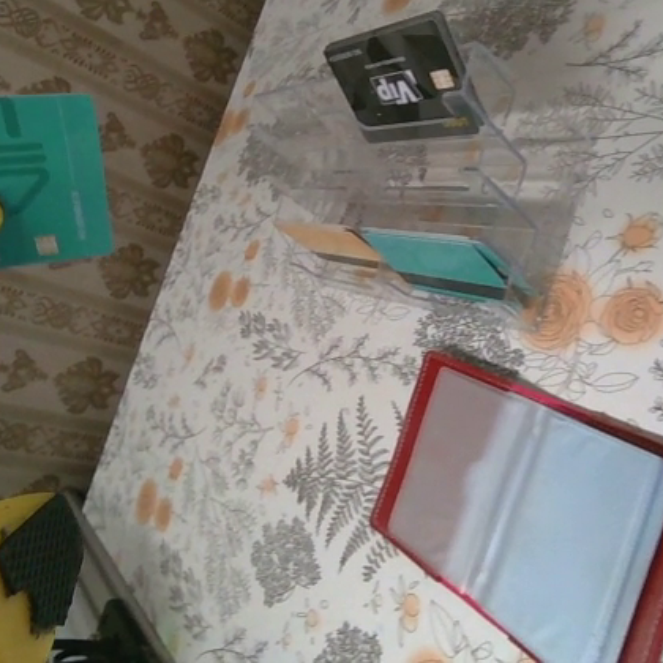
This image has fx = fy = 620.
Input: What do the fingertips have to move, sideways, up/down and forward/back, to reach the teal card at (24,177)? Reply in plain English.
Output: The hand-frame displacement from the fingertips to the teal card at (24,177) is 13.8 cm to the left, 0.8 cm up and 16.8 cm forward.
